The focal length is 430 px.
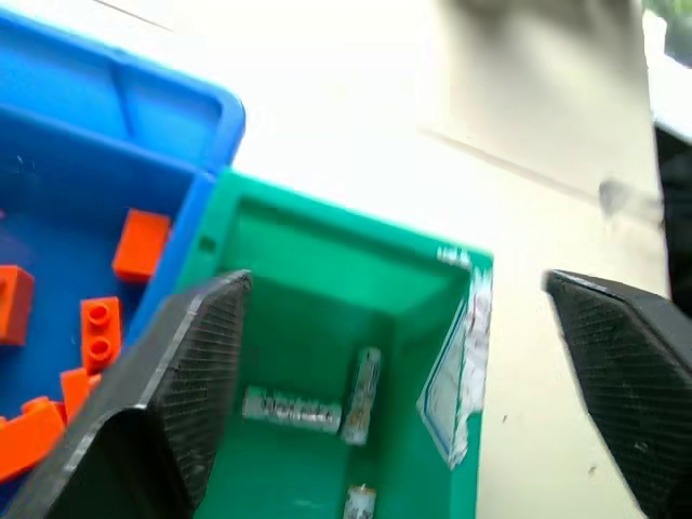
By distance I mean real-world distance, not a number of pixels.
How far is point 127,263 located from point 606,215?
0.340 meters

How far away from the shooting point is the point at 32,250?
192 mm

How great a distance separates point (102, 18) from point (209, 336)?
0.868ft

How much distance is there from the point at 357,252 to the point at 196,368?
0.119m

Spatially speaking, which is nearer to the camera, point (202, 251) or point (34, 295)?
point (202, 251)

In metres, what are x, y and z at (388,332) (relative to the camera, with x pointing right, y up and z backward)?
(0.026, -0.039, -0.226)

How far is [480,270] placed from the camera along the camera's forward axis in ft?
0.568

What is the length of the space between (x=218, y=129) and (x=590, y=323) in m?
0.159

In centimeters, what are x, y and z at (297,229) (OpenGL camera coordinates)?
(-1.7, 1.1, -17.2)

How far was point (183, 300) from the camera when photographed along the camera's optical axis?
7.2 centimetres

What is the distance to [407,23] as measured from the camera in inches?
13.48

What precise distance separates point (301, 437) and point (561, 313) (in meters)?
0.144

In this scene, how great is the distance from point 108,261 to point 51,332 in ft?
0.126

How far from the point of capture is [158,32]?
26.3cm

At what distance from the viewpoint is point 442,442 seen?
0.502 feet

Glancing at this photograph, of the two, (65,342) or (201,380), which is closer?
(201,380)

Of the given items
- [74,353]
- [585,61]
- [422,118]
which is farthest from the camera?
[585,61]

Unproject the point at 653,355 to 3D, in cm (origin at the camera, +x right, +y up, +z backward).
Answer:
(4.7, -1.4, -6.3)

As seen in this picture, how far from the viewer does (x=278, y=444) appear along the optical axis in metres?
0.195

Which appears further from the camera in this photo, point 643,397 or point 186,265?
point 186,265

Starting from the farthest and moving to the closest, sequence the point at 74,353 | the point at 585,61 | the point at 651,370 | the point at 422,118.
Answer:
1. the point at 585,61
2. the point at 422,118
3. the point at 74,353
4. the point at 651,370

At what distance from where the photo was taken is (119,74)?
0.584ft

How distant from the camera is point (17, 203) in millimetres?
195
